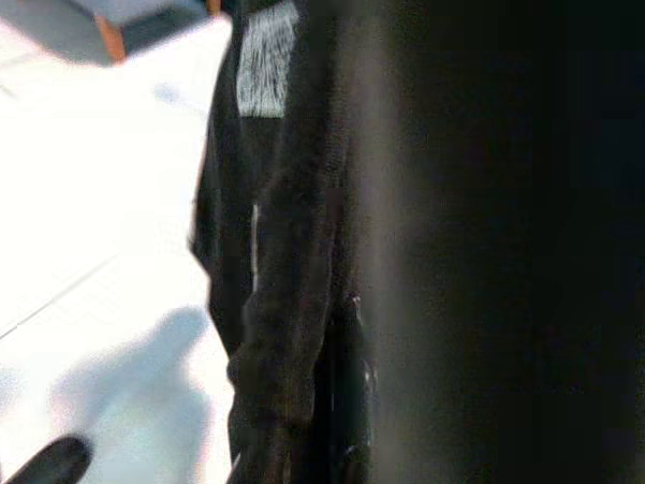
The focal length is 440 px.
> Report the depth value at the point at [486, 265]. Measure in mm.
approx. 77 millimetres
> Report the point-to-point distance between the point at [514, 114] and the point at [13, 356]. Measure in mm.
approx. 796 millimetres
> Can you tell how far the point at [504, 211] is from the camera (mm)?
approx. 76 millimetres
> In three-dimensional space, how far apart are the point at [632, 429] and the point at [622, 115] (mm)?
approx. 53 millimetres
> How much further away from here is the point at [13, 356] than the point at [514, 114] (mm)?
approx. 588 millimetres
> i need the depth for the point at [622, 115]
Measure in mm.
approx. 69 millimetres
